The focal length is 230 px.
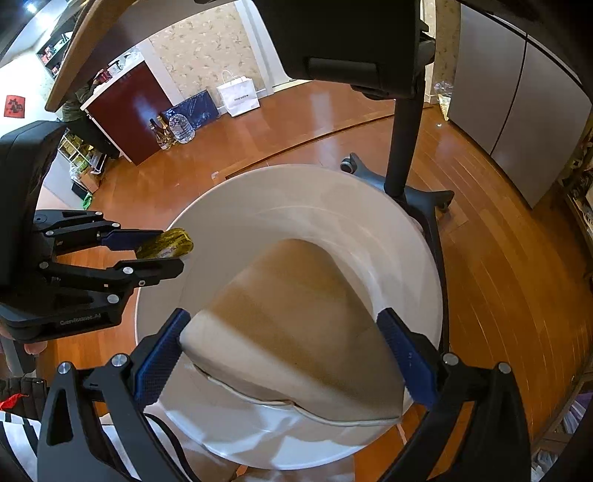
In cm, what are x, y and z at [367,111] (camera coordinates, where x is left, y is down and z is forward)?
(-46.2, -80.0, 106.2)

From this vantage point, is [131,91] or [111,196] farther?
[111,196]

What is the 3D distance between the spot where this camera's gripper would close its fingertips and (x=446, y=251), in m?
0.763

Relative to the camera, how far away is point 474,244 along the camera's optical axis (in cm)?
62.9

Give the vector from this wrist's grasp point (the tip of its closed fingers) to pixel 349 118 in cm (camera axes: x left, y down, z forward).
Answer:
(-33.9, -75.3, 92.0)

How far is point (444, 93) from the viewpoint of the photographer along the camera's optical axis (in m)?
0.919

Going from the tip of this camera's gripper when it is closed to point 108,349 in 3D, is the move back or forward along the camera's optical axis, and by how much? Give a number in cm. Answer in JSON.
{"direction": "forward", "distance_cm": 63.5}

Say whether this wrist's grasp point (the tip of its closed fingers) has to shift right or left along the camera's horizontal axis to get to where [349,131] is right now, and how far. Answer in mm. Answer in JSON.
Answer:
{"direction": "right", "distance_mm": 306}

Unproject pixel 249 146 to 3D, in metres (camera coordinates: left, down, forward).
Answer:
(0.204, -0.569, 1.132)

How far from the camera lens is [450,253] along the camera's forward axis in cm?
64.5

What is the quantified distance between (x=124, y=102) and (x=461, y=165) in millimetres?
2174

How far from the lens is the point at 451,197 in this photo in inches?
26.33

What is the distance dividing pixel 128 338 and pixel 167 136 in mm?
1421

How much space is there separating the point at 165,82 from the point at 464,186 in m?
1.918

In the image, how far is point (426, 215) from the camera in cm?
57.5

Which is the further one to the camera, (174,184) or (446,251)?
(174,184)

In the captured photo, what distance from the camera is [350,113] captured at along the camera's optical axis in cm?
107.5

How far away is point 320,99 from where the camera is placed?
121.4 centimetres

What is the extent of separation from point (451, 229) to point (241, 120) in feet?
4.398

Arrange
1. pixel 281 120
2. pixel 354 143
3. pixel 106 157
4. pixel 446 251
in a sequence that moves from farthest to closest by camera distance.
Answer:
pixel 106 157 > pixel 281 120 > pixel 354 143 > pixel 446 251

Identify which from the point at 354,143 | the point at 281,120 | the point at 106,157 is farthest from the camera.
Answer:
the point at 106,157

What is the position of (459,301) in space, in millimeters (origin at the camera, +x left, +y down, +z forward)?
(-564, 165, 572)

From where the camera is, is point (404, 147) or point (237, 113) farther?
point (237, 113)

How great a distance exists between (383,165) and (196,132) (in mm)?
1300

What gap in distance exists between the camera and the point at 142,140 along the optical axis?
1.422 metres

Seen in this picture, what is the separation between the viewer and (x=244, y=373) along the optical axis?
0.083 m

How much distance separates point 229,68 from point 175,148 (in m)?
0.711
